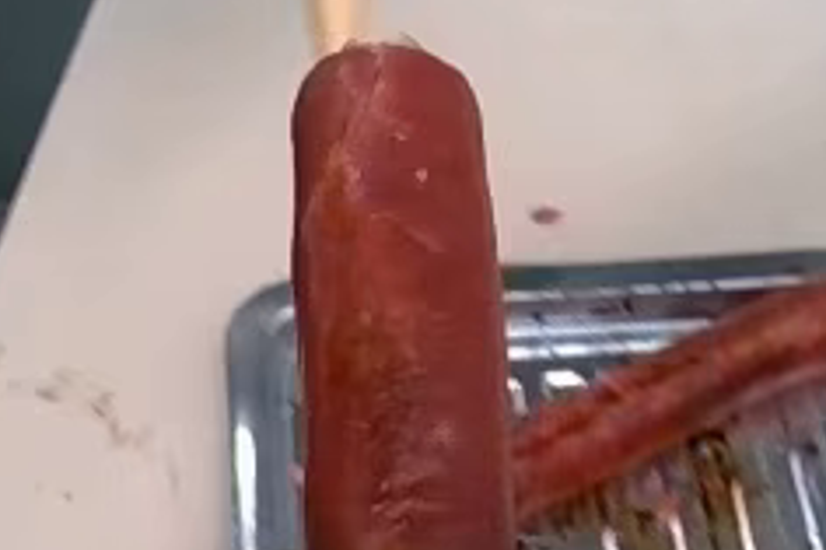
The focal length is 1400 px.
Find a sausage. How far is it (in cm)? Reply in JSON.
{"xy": [785, 338], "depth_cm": 24.3}
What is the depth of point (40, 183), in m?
0.277
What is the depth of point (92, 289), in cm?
26.3
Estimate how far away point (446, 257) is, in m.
0.095
